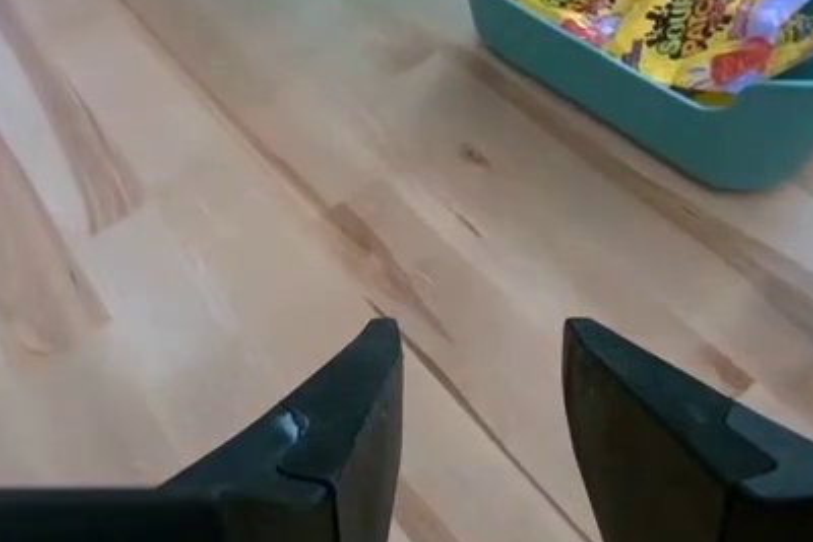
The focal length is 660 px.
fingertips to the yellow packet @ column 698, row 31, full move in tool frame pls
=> Right 10.7 centimetres; up 4.1 centimetres; forward 21.5 centimetres
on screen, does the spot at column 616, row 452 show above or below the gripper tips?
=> Below
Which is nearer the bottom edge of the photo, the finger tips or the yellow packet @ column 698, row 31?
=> The finger tips
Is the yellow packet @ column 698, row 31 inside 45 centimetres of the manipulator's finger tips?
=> Yes
